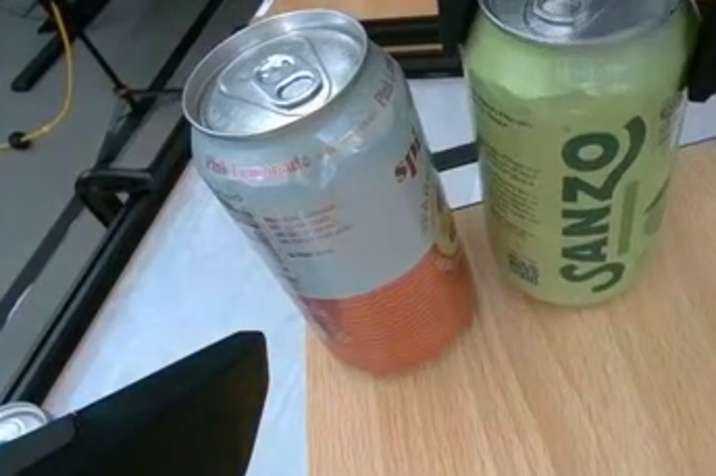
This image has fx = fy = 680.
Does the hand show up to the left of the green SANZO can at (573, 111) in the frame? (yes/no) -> yes
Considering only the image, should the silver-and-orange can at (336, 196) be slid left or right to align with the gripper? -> right
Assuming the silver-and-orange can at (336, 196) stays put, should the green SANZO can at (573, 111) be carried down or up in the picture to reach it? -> down
